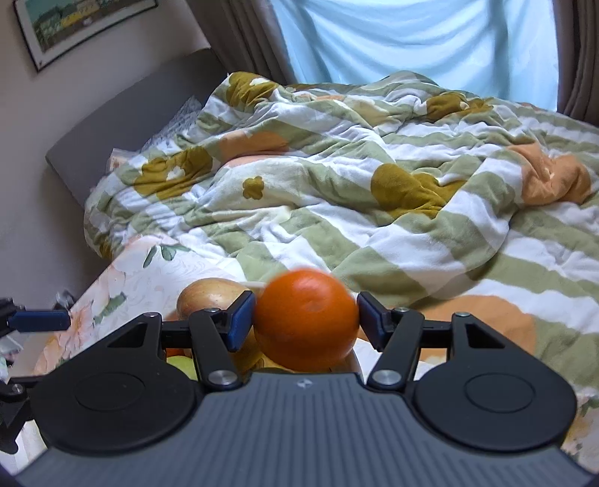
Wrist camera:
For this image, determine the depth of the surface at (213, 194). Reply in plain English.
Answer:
71.5cm from the camera.
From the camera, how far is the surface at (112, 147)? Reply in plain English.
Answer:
Around 102.7cm.
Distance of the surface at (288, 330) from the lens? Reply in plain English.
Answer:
11.3cm from the camera.
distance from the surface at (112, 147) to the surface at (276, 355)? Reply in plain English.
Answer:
Close to 132.7cm.
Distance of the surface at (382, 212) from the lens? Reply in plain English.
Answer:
Roughly 51.2cm from the viewpoint.
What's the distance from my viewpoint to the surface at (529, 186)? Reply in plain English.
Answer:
Depth: 40.5cm.
